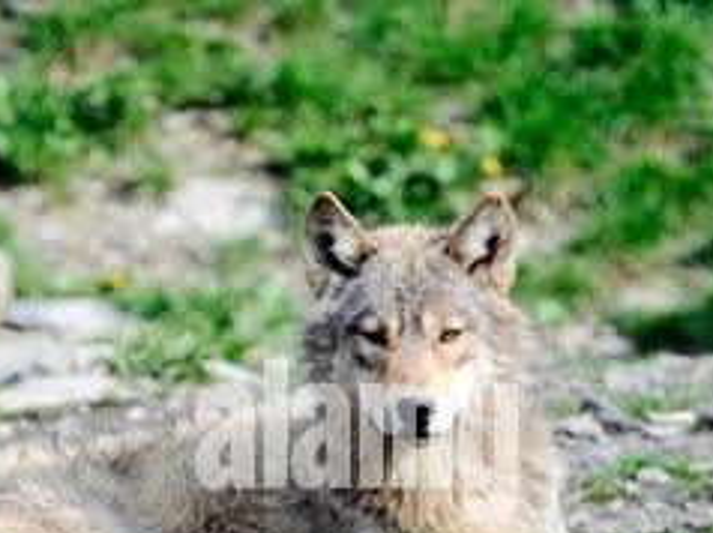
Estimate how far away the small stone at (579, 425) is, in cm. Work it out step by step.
Opposite edges: (553, 426), (605, 430)
Real size ≈ 26.4 cm
Apparent size = √((605 - 553)² + (430 - 426)²) = 52 px
Focal length ≈ 2450 px
Depth = focal length · real size / apparent size = 2450 · 26.4 / 52 = 1243.8 cm
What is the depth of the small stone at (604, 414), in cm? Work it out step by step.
Opposite edges: (582, 396), (632, 431)
Real size ≈ 31.3 cm
Apparent size = √((632 - 582)² + (431 - 396)²) = 61 px
Depth = focal length · real size / apparent size = 2450 · 31.3 / 61 = 1257.1 cm
